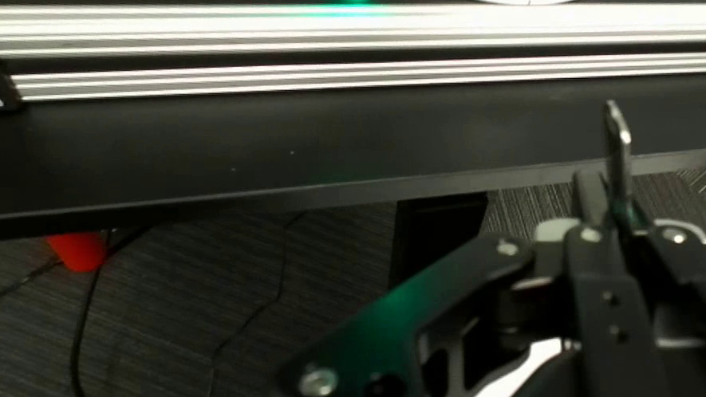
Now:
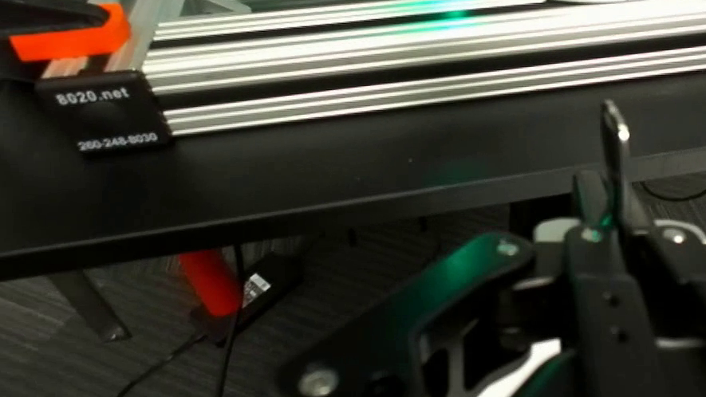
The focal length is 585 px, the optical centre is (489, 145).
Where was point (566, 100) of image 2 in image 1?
[461, 96]
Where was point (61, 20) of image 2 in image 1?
out of view
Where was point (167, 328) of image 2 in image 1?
[23, 247]
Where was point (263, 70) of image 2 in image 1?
[133, 42]
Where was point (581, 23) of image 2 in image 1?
[485, 24]
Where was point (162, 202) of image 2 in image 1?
[7, 181]
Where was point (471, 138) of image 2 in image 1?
[360, 130]
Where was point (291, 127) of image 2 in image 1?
[165, 101]
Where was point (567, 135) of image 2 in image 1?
[458, 134]
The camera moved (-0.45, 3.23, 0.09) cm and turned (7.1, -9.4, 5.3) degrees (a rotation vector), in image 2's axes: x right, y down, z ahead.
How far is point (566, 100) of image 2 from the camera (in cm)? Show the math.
In image 1: (461, 96)
Lens distortion: small
Without the rotation = (461, 96) rotated by (-7.1, 9.4, -5.3) degrees = (556, 167)
Parallax in y = 167 - 100 = 67 px
Pixels from centre = 167 - 145 = 22 px
Depth = (focal length * move down - pixels from centre * move ahead) / parallax = (585 * 3.23 - 22 * 0.09) / 67 = (1889.55 - 1.98) / 67 = 1887.57 / 67 = 28.2 cm
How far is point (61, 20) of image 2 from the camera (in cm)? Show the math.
In image 1: out of view, so can't triangulate
Depth by eye ~ 24.1 cm
